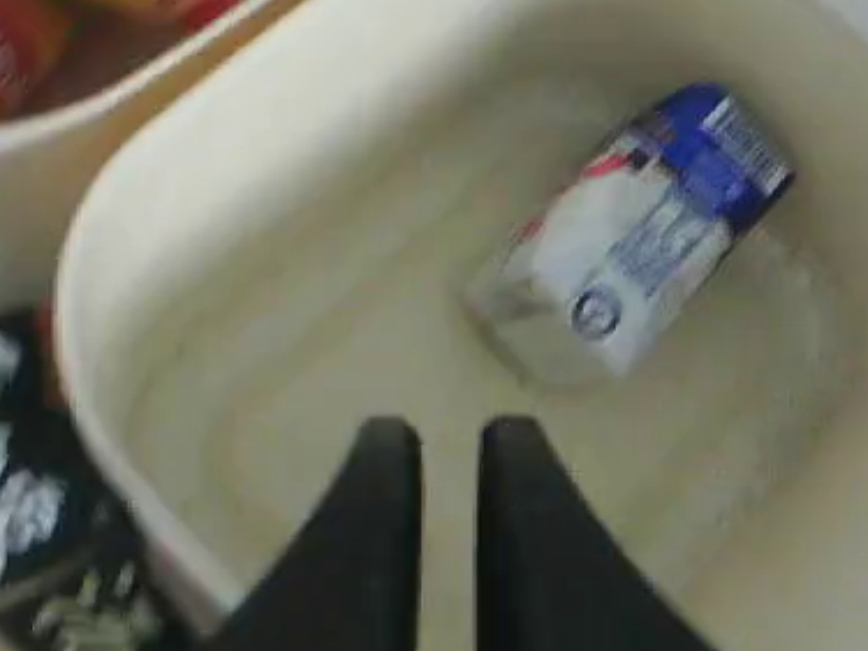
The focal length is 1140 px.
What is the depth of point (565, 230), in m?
0.323
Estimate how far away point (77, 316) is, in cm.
20.1
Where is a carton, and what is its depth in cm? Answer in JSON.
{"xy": [642, 230], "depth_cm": 32.7}
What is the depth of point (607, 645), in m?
0.076
